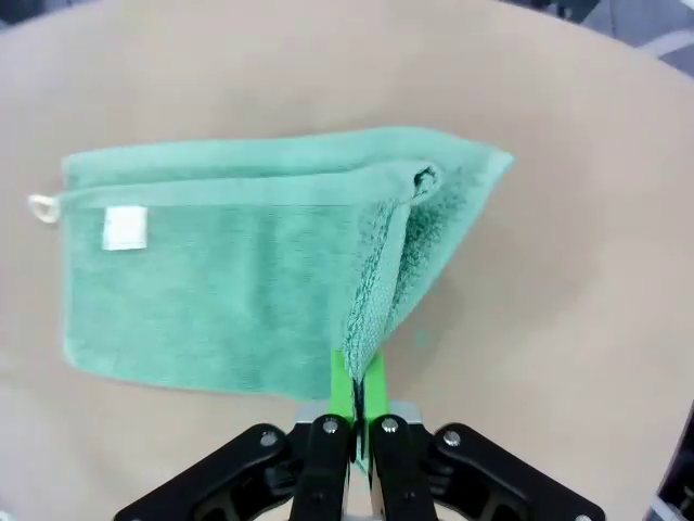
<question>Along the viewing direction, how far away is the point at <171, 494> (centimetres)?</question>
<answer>7.7 cm</answer>
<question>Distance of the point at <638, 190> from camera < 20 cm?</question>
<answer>No</answer>
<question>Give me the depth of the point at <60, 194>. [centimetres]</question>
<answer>25.9 cm</answer>
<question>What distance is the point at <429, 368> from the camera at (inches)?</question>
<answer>11.4 in</answer>
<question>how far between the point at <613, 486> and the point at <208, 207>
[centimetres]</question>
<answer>49.4 cm</answer>
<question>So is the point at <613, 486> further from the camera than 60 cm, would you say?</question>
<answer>No</answer>
